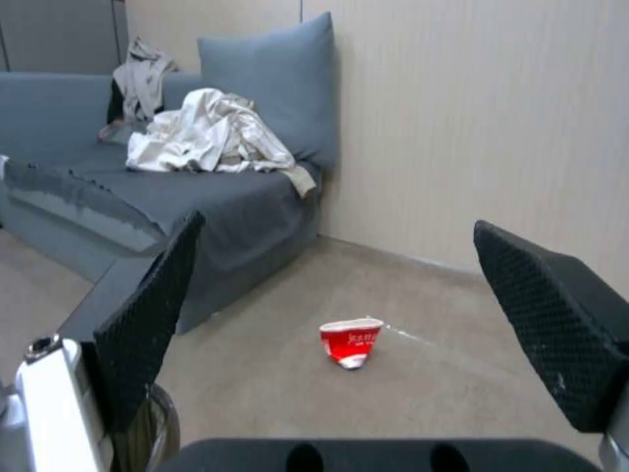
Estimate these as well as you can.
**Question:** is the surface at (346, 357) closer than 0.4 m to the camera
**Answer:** No.

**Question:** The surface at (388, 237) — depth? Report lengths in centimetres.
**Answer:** About 129.2 cm.

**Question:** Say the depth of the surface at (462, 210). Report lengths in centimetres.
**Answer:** About 112.6 cm.

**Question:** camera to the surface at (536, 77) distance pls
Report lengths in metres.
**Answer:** About 0.944 m.

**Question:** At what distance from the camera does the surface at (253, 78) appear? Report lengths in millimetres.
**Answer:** About 1261 mm.

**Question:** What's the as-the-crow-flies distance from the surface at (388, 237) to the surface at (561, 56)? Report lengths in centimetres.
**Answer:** About 68.7 cm.

